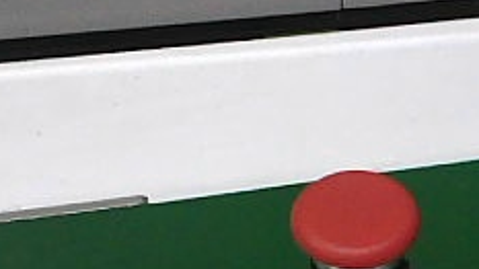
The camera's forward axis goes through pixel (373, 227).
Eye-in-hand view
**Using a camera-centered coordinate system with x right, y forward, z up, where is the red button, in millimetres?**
(-5, 298, 2)

